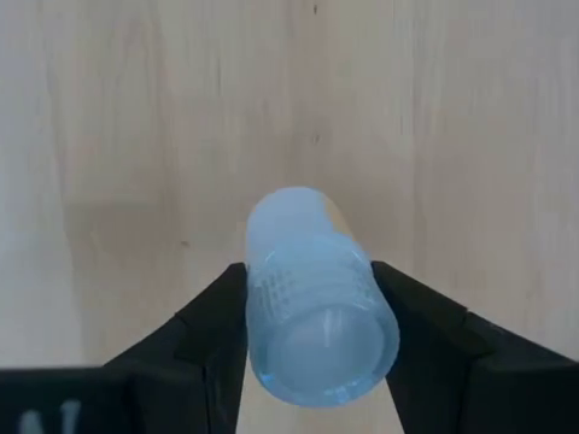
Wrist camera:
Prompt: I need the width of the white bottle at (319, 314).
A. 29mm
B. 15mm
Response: A. 29mm

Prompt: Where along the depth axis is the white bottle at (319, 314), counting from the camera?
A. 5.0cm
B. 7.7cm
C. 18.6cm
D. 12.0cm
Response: B. 7.7cm

